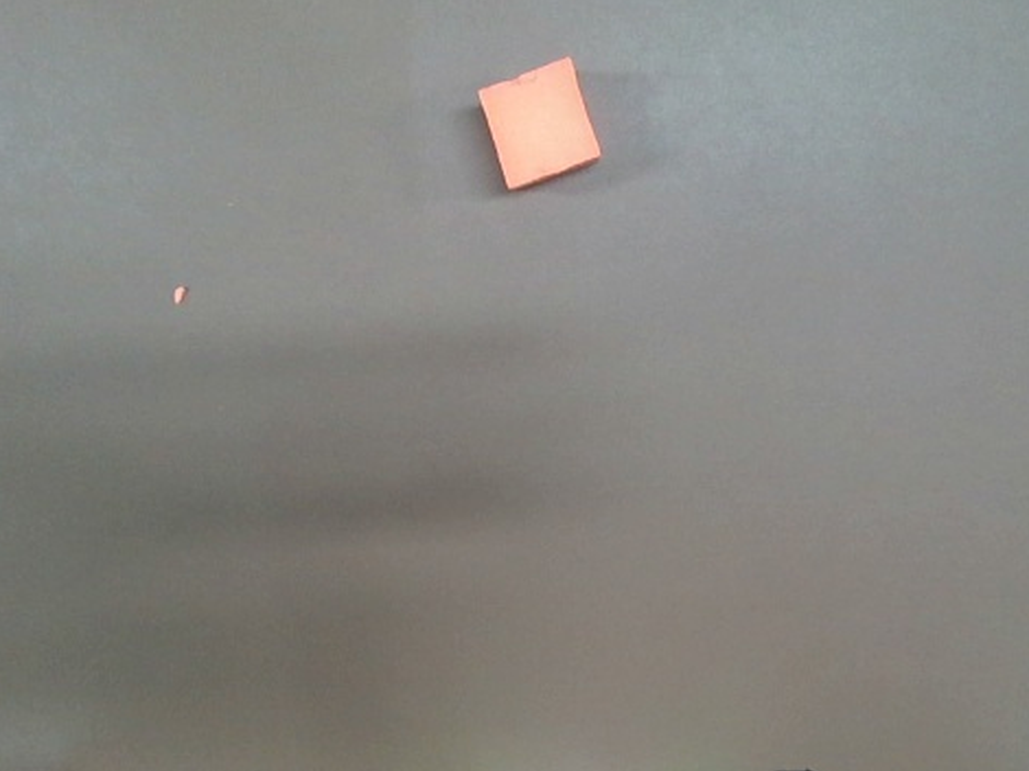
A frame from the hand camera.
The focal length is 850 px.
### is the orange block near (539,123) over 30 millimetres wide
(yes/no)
Yes.

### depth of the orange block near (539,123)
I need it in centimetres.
53.1 centimetres.

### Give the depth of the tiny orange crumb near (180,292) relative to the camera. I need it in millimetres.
606 millimetres.

